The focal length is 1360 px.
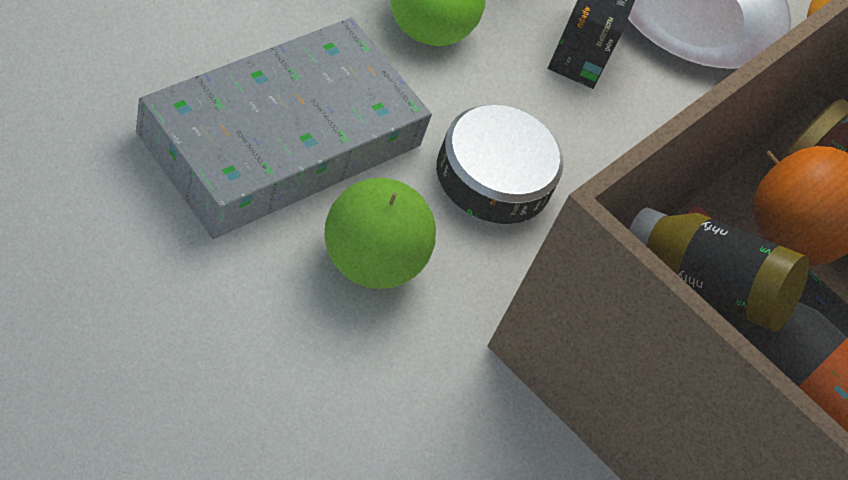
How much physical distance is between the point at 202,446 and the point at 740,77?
39.4cm

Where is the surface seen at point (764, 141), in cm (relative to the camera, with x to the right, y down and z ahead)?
(26.2, -7.6, 104.6)

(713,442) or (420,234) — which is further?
(420,234)

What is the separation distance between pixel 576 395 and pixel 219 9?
0.392 meters

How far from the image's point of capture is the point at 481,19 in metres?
1.054

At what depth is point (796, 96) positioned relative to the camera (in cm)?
100.6

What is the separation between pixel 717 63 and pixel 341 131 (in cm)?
32.9

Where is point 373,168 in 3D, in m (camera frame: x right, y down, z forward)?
(-0.035, -0.050, 0.947)

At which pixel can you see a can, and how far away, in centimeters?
(499,164), 92.9 centimeters

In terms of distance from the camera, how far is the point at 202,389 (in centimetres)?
82.2

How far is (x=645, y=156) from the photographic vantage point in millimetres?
780

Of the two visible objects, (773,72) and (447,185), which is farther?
(447,185)

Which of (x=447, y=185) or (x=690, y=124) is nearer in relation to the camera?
(x=690, y=124)

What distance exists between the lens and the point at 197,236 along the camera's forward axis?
34.73 inches

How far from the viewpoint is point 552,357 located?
840mm

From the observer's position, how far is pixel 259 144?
888 millimetres

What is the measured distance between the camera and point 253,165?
87.8 cm

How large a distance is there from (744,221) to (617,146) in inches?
4.24
